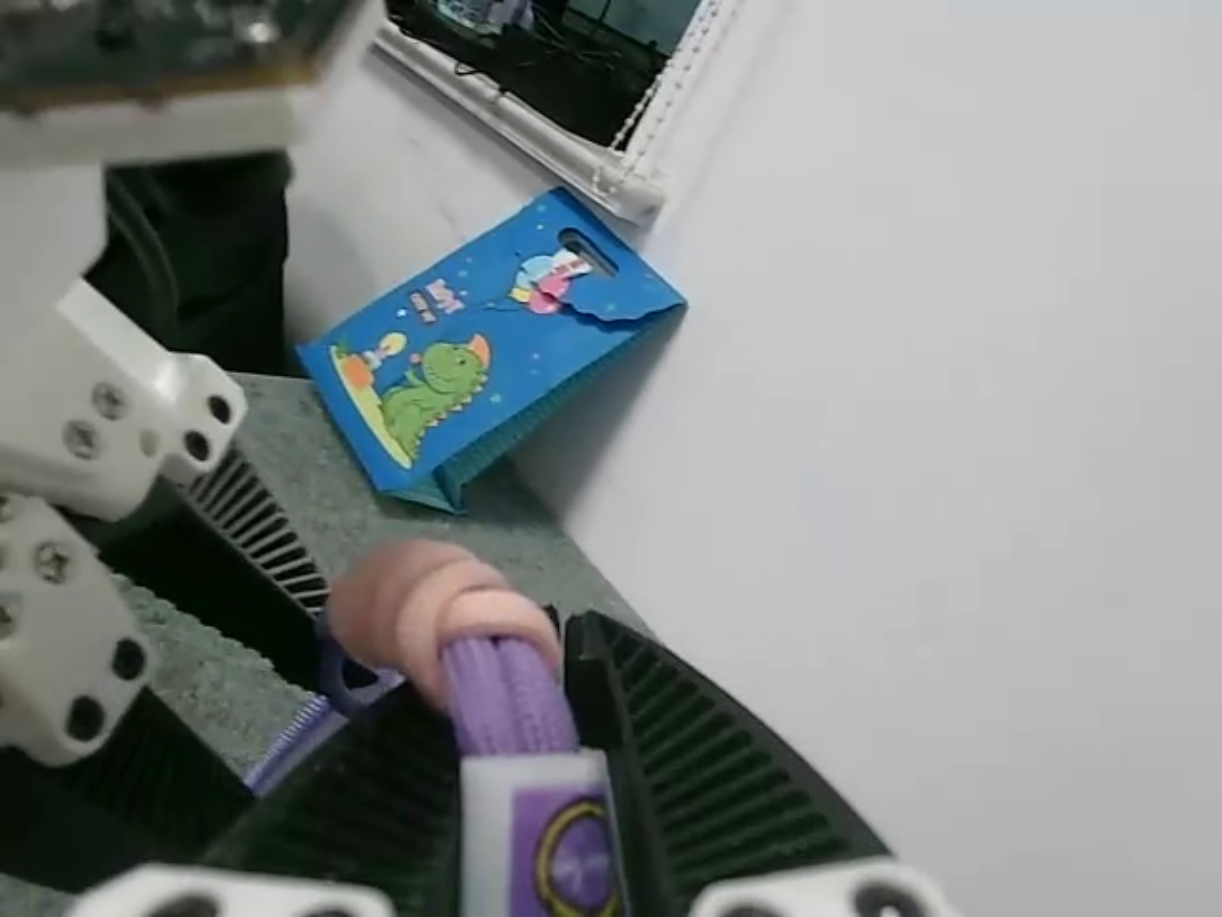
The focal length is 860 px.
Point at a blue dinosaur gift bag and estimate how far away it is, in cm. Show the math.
Pixel: (489, 342)
Endpoints: (351, 446), (642, 262)
Apparent size = √((642 − 351)² + (446 − 262)²) = 344 px
Real size ≈ 26.9 cm
Distance = focal length × real size / apparent size = 860 × 26.9 / 344 = 67.2 cm
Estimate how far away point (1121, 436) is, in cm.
45.9
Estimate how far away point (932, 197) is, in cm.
54.4
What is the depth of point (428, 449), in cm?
63.9
